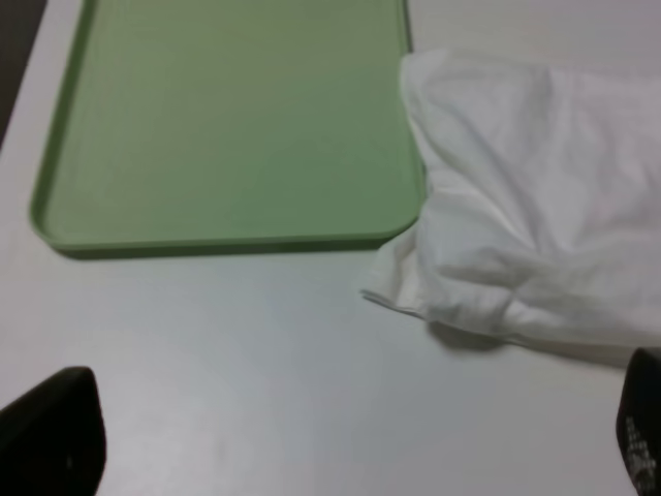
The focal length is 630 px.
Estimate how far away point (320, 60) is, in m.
0.480
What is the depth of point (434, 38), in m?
0.489
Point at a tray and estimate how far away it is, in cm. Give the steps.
Position in the image: (221, 124)
Edge pixels: (52, 128), (407, 128)
Size in pixels = 407 - 52 = 355 px
Actual size ≈ 25.2 cm
Depth = focal length × actual size / size in pixels = 630 × 25.2 / 355 = 44.7 cm
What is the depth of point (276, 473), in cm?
32.6
